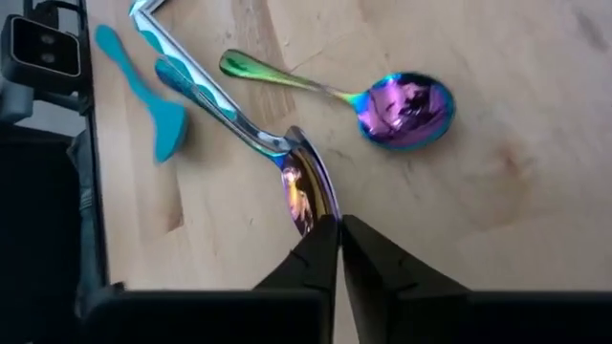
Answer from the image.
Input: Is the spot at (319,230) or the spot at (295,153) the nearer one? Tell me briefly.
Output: I'd say the spot at (319,230).
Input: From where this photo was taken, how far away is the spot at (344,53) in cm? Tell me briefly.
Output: Roughly 14.1 centimeters.
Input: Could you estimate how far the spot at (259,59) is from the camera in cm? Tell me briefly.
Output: Its depth is about 16.8 centimeters.
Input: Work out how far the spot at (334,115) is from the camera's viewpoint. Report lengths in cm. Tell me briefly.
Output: Around 14.1 centimeters.
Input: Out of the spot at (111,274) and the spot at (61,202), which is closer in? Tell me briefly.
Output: Going with the spot at (111,274).
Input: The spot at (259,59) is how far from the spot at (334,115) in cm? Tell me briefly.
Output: They're about 5.8 centimeters apart.
